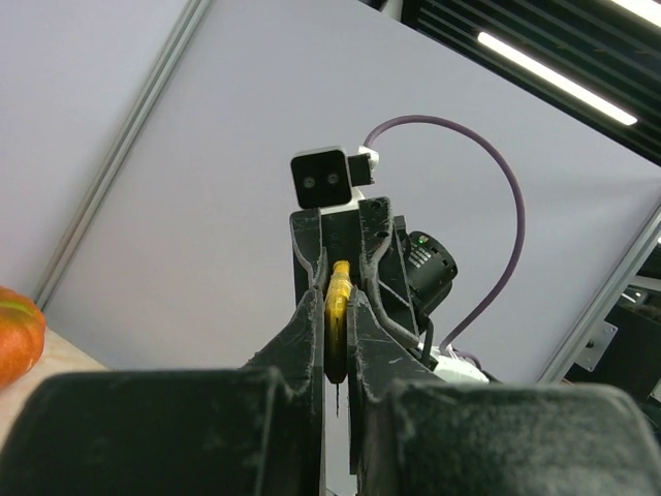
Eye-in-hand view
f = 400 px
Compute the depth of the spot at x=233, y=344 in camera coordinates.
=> Roughly 0.896 m from the viewpoint.
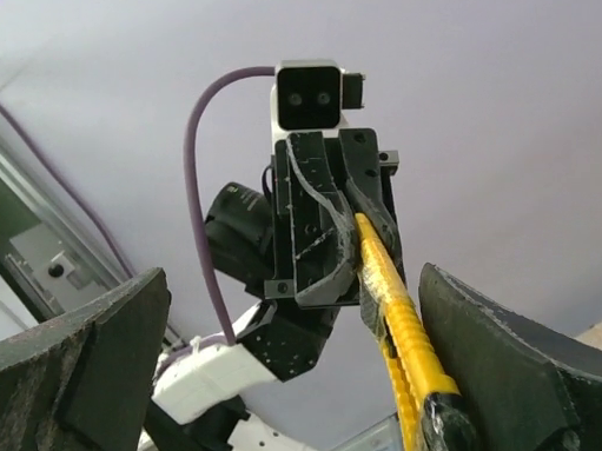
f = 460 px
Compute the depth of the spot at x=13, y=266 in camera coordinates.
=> Roughly 0.672 m from the viewpoint.
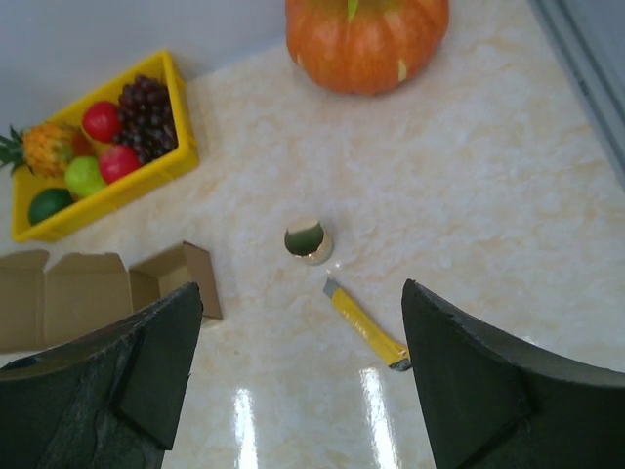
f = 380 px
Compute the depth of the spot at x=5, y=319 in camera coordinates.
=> Roughly 0.441 m from the viewpoint.
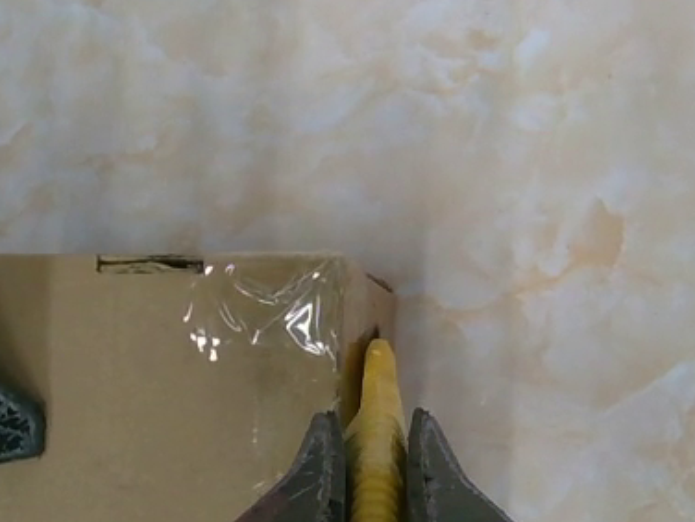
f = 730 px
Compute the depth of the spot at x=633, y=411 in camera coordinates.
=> Roughly 0.203 m from the viewpoint.
